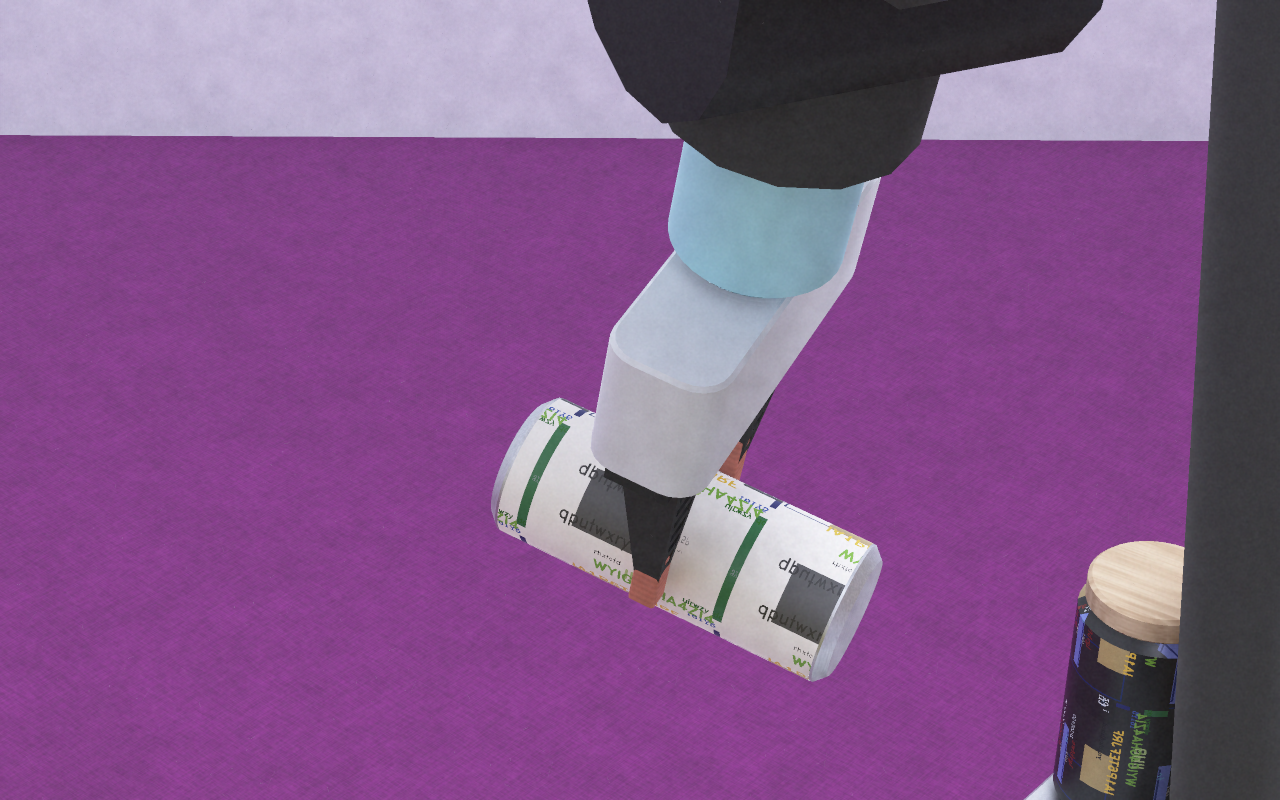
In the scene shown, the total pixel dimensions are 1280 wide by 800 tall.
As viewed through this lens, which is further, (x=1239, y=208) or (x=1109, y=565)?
(x=1109, y=565)

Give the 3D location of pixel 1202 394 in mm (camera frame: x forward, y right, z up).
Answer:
(455, 112, 1)

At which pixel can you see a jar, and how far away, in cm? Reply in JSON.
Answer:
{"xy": [1122, 677], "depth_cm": 116.0}

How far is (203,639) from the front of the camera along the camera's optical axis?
8.233 feet

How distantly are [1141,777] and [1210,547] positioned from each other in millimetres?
762

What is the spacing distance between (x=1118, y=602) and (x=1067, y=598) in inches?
57.84

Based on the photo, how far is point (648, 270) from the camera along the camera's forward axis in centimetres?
324.8

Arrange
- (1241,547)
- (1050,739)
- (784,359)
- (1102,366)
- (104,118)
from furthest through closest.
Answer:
1. (104,118)
2. (1102,366)
3. (1050,739)
4. (784,359)
5. (1241,547)

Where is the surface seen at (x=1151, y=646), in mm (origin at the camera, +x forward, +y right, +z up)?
(1148, 257, -124)

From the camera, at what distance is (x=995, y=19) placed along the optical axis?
0.608m

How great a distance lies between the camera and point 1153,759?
118.0 cm

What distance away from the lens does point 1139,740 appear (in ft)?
3.854

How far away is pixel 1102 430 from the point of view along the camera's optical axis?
2901 mm

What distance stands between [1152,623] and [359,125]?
261.7cm

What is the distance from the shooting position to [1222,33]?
426 mm

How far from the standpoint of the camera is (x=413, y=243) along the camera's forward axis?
3309mm

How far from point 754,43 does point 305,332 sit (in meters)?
2.554

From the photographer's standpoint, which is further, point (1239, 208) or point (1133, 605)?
point (1133, 605)
